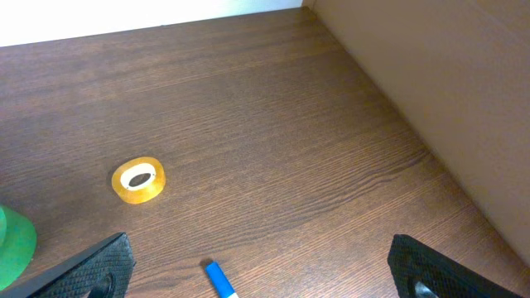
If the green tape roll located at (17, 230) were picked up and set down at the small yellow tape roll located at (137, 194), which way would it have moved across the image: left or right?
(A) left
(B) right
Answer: (B) right
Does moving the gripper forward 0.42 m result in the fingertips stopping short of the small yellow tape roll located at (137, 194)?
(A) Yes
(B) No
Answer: (B) No
